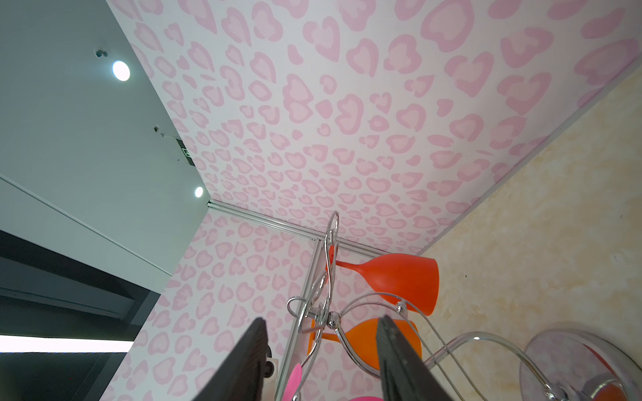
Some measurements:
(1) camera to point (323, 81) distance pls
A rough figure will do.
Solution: 19 inches
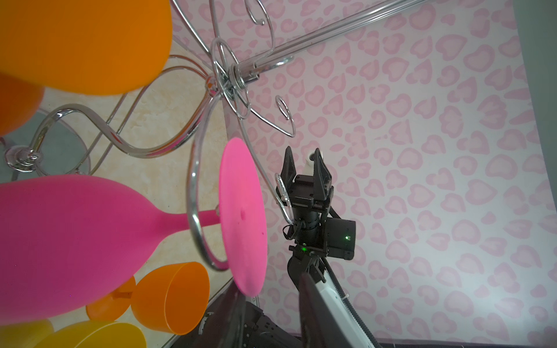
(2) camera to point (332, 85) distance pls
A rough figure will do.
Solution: 28 inches
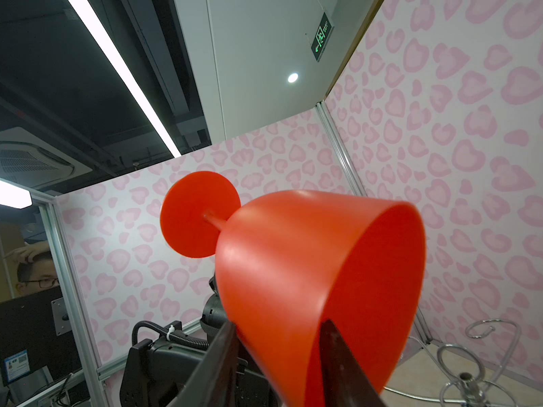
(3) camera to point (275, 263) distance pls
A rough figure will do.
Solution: 3 inches
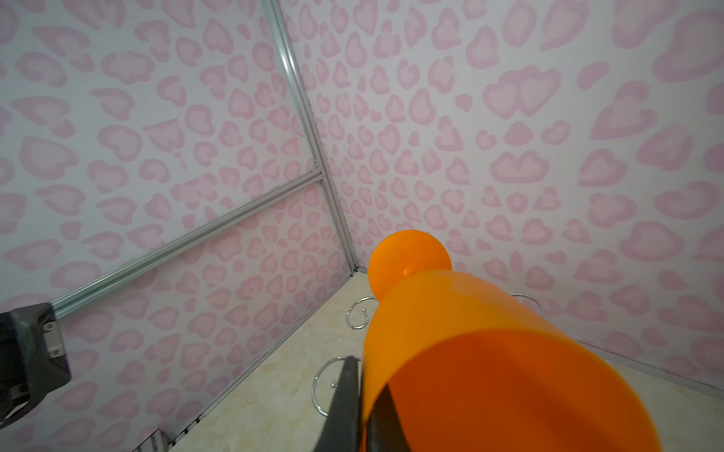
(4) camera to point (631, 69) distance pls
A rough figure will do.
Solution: 14 inches
